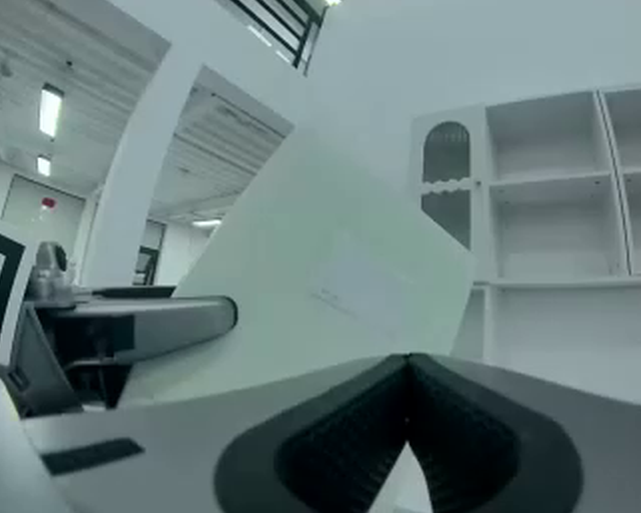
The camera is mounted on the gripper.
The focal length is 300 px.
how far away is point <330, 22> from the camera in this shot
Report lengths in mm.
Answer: 2179
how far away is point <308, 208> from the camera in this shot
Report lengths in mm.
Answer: 241
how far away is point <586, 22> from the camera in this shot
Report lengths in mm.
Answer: 782
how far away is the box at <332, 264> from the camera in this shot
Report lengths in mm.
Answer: 243
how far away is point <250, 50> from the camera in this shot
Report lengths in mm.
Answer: 1777
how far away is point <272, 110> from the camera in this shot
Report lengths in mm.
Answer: 1975
